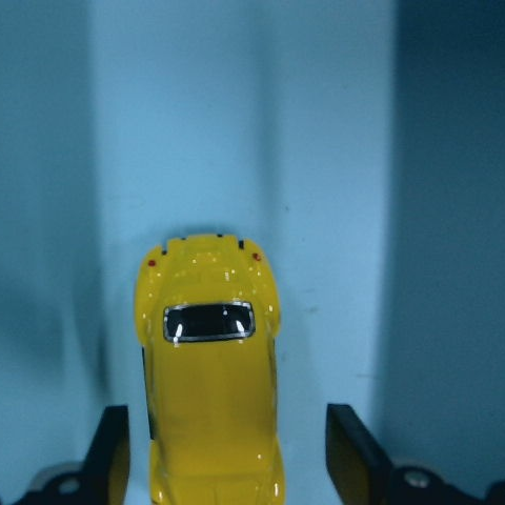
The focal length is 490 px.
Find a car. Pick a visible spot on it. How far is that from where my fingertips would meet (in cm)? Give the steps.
Where the fingertips would meet: at (227, 432), depth ≈ 16.0 cm
Car: at (205, 295), depth ≈ 14.4 cm
Ahead = object depth − fingertip depth = 14.4 − 16.0 = -1.6 cm
Right of the fingertips ≈ -0.8 cm
Down from the fingertips ≈ -4.6 cm
Straight-line distance = √(ahead² + right² + down²) = √((-1.6)² + (-0.8)² + (-4.6)²) = 4.9 cm
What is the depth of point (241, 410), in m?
0.142
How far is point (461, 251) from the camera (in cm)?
17.3
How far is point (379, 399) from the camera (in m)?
0.185
